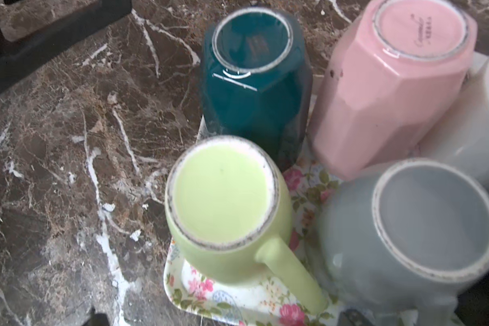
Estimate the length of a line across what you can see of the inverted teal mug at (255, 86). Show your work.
Actual size ≈ 7.0 cm
Edge pixels: (201, 81), (310, 92)
Apparent size = √((310 − 201)² + (92 − 81)²) = 110 px
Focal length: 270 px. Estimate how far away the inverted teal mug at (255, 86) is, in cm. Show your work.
Distance = focal length × actual size ÷ apparent size = 270 × 7.0 ÷ 110 = 17.2 cm
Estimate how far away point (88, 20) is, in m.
0.130
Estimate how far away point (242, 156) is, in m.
0.142
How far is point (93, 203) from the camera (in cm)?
26.2
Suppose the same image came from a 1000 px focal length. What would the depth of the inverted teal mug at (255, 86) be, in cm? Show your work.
Distance = focal length × actual size ÷ apparent size = 1000 × 7.0 ÷ 110 = 63.6 cm
